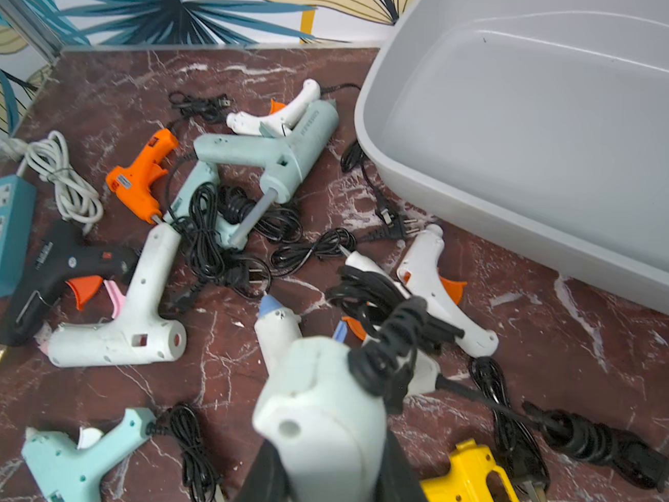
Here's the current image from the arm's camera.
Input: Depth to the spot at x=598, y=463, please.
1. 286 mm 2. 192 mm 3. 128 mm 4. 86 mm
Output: 1.
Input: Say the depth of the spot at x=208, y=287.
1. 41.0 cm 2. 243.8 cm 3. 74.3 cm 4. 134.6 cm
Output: 1.
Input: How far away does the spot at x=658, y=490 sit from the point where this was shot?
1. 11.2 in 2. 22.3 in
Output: 1.
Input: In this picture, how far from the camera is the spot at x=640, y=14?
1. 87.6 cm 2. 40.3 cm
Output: 2.
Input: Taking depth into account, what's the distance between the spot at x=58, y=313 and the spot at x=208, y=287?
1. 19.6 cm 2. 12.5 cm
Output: 1.
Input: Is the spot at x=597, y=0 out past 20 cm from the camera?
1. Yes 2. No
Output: 1.
